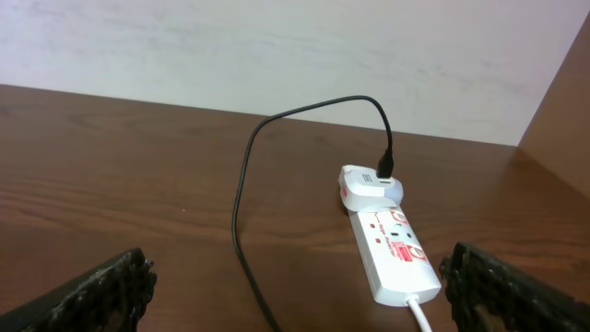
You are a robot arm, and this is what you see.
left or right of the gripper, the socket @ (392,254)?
The socket @ (392,254)? right.
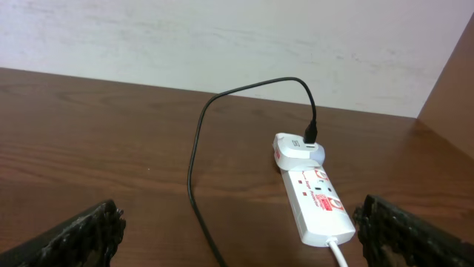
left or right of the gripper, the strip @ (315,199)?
The strip @ (315,199)? right.
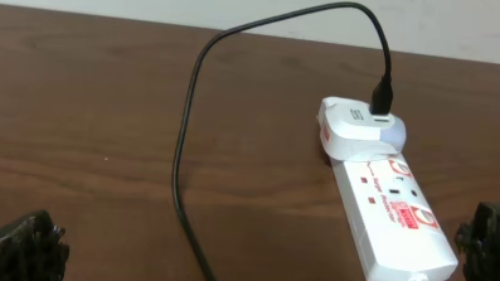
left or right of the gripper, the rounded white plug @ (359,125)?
The rounded white plug @ (359,125)? right.
